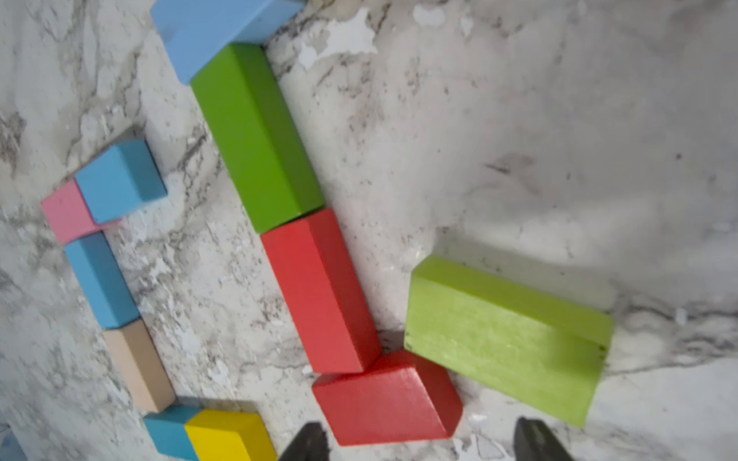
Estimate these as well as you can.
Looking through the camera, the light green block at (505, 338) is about 11 cm away.
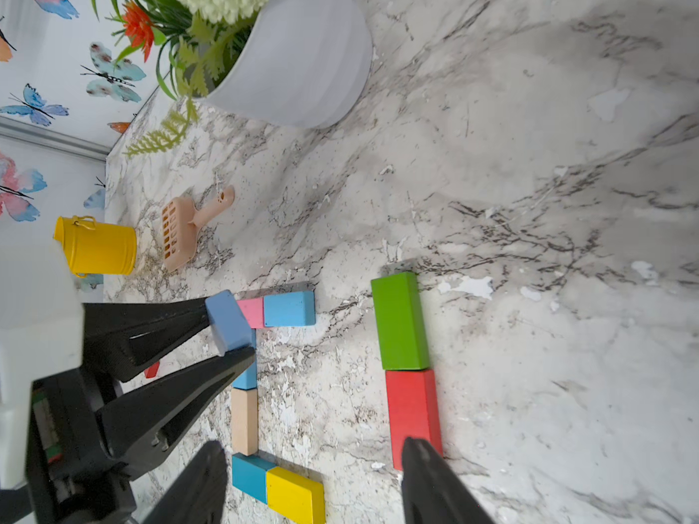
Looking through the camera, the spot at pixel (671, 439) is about 17 cm away.
